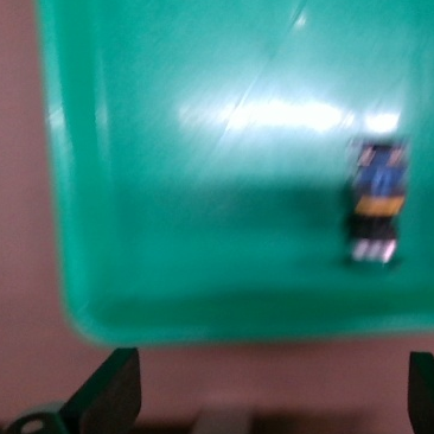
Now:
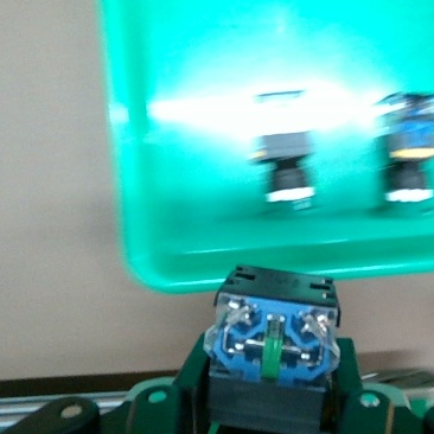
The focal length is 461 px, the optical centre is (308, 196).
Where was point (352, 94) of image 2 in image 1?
[317, 134]
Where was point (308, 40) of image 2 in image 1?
[271, 75]
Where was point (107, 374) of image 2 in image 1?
hidden
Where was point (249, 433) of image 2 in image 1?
moved
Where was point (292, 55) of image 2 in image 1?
[252, 90]
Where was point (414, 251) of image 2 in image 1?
[379, 309]
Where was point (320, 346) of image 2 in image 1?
moved
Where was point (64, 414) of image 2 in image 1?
on the gripper
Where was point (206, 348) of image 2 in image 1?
on the gripper
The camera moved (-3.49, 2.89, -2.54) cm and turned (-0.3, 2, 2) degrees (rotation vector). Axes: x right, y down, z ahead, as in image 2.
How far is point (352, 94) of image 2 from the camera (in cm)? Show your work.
In image 1: (317, 134)
Lens distortion: small
With the camera's turn undone = (317, 134) rotated by (0.3, -2, -2) degrees = (299, 132)
Disparity in x = 299 - 352 = -53 px
Pixels from centre = 299 - 308 = -9 px
Depth = (focal length × move right - pixels from centre × move ahead) / disparity = (461 × (-3.49) - (-9) × (-2.54)) / (-53) = (-1608.89 - 22.86) / (-53) = -1631.75 / (-53) = 30.8 cm
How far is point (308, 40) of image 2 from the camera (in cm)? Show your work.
In image 1: (271, 75)
Lens distortion: small
With the camera's turn undone = (271, 75) rotated by (0.3, -2, -2) degrees = (250, 74)
Disparity in x = 250 - 308 = -58 px
Pixels from centre = 250 - 308 = -58 px
Depth = (focal length × move right - pixels from centre × move ahead) / disparity = (461 × (-3.49) - (-58) × (-2.54)) / (-58) = (-1608.89 - 147.32) / (-58) = -1756.21 / (-58) = 30.3 cm
